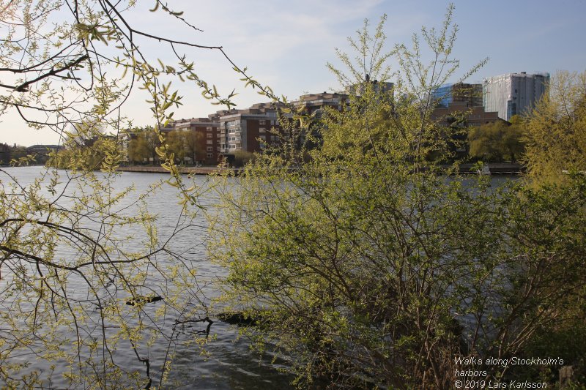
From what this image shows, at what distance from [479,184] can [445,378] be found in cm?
210

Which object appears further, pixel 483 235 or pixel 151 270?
pixel 151 270

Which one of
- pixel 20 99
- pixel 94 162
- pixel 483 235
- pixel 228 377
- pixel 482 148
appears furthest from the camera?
pixel 482 148

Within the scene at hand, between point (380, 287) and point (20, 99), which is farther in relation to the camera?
point (380, 287)

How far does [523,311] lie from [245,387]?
514cm

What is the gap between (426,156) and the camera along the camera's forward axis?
27.8ft

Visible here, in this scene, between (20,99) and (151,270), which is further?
(151,270)

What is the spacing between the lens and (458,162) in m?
7.21

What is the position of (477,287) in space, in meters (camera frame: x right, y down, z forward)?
(1.78, 0.89, 4.90)

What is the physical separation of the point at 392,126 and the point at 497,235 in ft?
9.43

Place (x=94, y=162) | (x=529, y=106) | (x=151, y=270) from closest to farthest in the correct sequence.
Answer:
(x=94, y=162) < (x=151, y=270) < (x=529, y=106)

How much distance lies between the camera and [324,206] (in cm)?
532

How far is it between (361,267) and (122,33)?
4561 millimetres

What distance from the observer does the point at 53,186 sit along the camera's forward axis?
3412 millimetres

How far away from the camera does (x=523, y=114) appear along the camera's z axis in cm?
2427

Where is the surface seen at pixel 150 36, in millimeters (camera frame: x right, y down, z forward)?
(-514, -571, 1836)

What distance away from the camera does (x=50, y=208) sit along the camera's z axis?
126 inches

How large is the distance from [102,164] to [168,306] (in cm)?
856

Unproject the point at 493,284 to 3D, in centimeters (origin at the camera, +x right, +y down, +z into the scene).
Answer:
(198, 89, 504)

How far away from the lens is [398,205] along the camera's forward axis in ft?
18.9

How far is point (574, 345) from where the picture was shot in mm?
7246

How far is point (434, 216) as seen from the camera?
5.32 meters

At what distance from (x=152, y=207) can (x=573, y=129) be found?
2233cm
